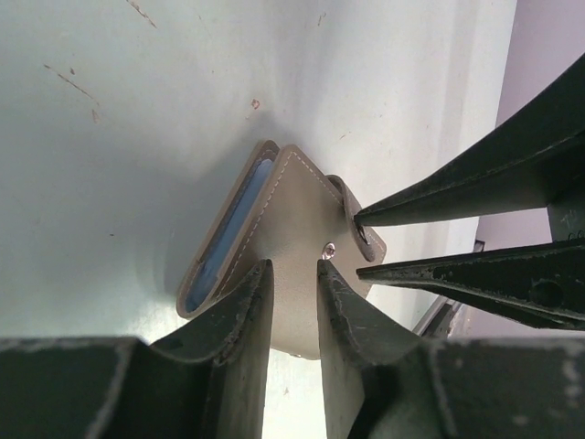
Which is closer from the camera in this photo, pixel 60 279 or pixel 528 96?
pixel 60 279

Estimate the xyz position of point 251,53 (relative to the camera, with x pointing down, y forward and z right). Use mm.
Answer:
(-63, 149, -15)

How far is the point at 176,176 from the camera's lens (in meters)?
0.13

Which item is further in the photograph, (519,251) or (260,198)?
(260,198)

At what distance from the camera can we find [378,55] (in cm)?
23.2

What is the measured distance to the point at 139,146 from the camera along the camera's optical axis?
119 millimetres

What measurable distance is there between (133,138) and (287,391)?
17.1 centimetres

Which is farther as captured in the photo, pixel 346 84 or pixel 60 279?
pixel 346 84

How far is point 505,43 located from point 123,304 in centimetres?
56.4

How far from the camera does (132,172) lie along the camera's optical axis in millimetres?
119

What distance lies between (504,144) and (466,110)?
0.33 meters

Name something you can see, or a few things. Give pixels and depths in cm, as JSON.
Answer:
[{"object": "card holder", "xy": [301, 210], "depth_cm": 15.8}, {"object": "pale blue card", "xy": [227, 240], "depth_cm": 14.8}]

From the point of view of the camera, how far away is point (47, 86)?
9.6 cm

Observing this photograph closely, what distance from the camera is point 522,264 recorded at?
0.11m

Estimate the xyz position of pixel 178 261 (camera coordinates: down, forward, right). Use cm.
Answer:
(1.5, 14.1, -4.1)

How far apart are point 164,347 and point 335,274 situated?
6.4cm

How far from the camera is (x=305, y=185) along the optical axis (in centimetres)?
15.7

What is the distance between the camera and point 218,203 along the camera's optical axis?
0.15 m
